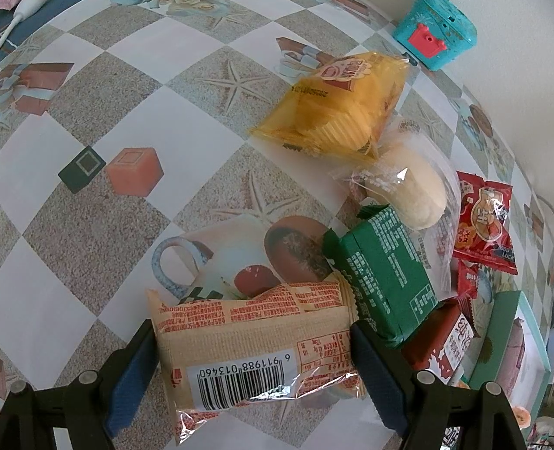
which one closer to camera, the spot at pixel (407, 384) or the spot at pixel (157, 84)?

The spot at pixel (407, 384)

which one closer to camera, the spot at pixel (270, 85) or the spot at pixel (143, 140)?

The spot at pixel (143, 140)

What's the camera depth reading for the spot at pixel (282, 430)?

11.4 cm

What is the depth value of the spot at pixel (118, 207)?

11.7 cm

